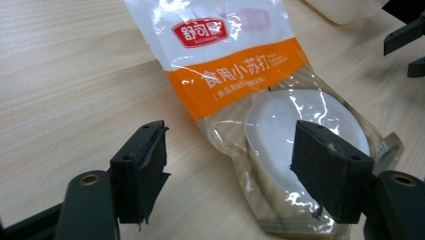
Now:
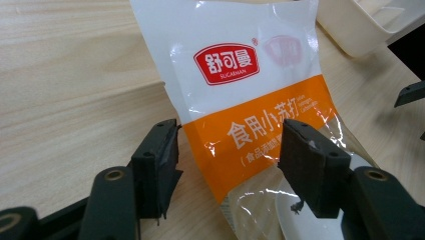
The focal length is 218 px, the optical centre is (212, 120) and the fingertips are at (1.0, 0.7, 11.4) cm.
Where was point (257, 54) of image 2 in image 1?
[225, 24]
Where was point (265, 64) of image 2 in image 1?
[233, 31]
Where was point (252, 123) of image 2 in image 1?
[222, 72]
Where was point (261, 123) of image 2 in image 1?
[232, 72]
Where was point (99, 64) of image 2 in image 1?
[112, 51]
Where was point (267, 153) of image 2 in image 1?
[235, 91]
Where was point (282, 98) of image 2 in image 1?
[250, 55]
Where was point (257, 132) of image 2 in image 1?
[226, 77]
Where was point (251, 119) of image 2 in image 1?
[222, 70]
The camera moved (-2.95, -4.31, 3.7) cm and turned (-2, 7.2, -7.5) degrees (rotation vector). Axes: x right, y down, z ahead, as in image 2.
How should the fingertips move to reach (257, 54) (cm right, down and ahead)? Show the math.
Same point in image 1: (225, 24)
Lens distortion: small
With the camera's turn undone = (225, 24) rotated by (2, -7.2, 7.5) degrees = (211, 16)
Parallax in x = 211 − 257 = -46 px
Pixels from centre = 211 − 212 = -1 px
Depth = (focal length × move right − pixels from centre × move ahead) ÷ parallax = (218 × (-2.95) − (-1) × 3.7) ÷ (-46) = (-643.1 − (-3.7)) ÷ (-46) = -639.4 ÷ (-46) = 13.9 cm
Right of the camera = (x − centre x) × depth ÷ focal length = (257 − 212) × 13.9 ÷ 218 = 2.9 cm
Down from the camera = (y − centre y) × depth ÷ focal length = (54 − 120) × 13.9 ÷ 218 = -4.2 cm
Offset = (right, down, depth) − fingertips = (2.9, -4.2, 13.9) − (1.0, 0.7, 11.4) = (1.9, -4.9, 2.5) cm
Between the fingers? no
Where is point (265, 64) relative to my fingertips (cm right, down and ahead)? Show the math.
Same point in image 1: (233, 31)
Lens distortion: small
With the camera's turn undone = (233, 31) rotated by (2, -7.2, 7.5) degrees = (218, 24)
Parallax in x = 218 − 265 = -47 px
Pixels from centre = 218 − 212 = 6 px
Depth = (focal length × move right − pixels from centre × move ahead) ÷ parallax = (218 × (-2.95) − 6 × 3.7) ÷ (-47) = (-643.1 − 22.2) ÷ (-47) = -665.3 ÷ (-47) = 14.2 cm
Right of the camera = (x − centre x) × depth ÷ focal length = (265 − 212) × 14.2 ÷ 218 = 3.5 cm
Down from the camera = (y − centre y) × depth ÷ focal length = (64 − 120) × 14.2 ÷ 218 = -3.6 cm
Offset = (right, down, depth) − fingertips = (3.5, -3.6, 14.2) − (1.0, 0.7, 11.4) = (2.5, -4.3, 2.8) cm
Between the fingers? no
